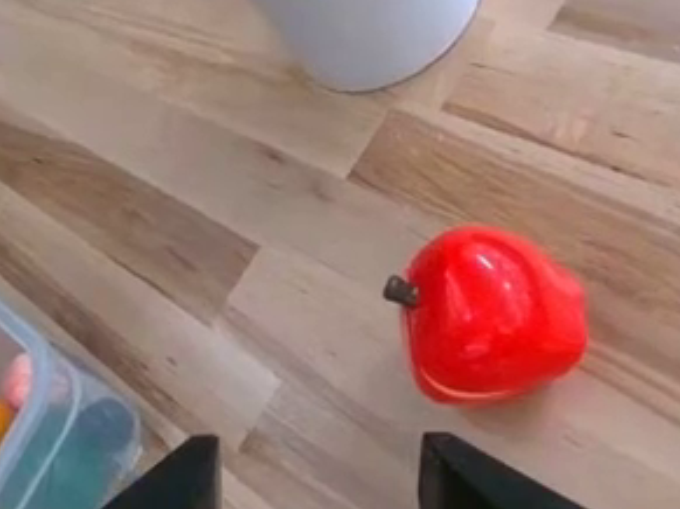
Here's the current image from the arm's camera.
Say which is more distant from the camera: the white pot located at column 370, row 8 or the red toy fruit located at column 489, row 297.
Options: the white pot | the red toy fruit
the white pot
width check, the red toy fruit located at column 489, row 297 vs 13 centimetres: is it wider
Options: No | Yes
No
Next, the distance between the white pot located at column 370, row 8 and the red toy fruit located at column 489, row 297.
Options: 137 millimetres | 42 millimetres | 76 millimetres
137 millimetres
